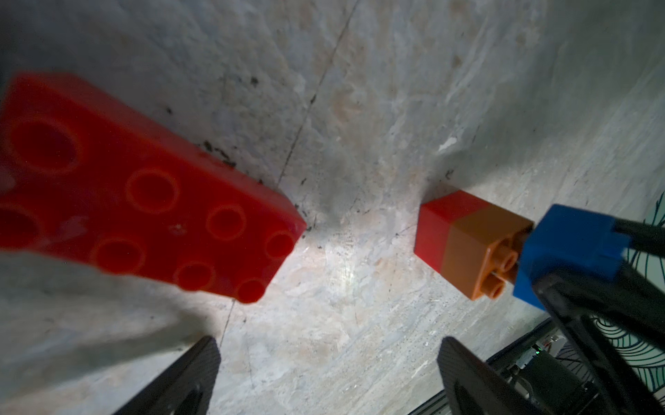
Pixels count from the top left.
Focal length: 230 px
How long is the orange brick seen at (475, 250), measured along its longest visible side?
about 4.5 centimeters

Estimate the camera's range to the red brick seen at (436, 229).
about 12.1 centimeters

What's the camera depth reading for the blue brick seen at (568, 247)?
about 9.3 centimeters

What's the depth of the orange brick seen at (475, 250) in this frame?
about 10.6 centimeters

